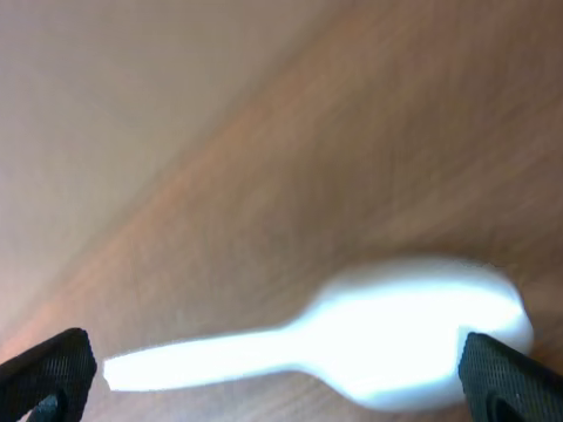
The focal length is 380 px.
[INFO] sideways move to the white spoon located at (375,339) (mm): 32 to the right
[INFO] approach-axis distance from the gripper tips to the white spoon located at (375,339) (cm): 2
